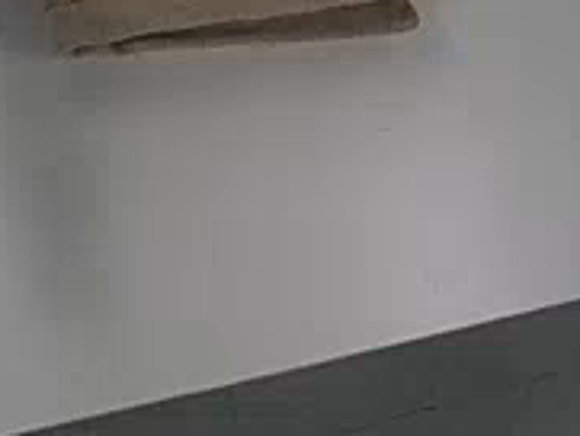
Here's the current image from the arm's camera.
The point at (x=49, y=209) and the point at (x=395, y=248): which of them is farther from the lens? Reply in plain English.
Probably the point at (x=395, y=248).
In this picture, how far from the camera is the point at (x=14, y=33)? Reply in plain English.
Around 242 millimetres.
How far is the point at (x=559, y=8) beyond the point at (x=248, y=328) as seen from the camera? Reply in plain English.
That's about 53 millimetres.
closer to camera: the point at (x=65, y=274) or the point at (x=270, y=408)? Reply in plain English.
I'd say the point at (x=65, y=274).
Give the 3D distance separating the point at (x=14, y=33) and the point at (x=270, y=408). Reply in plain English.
Roughly 1010 millimetres in a straight line.
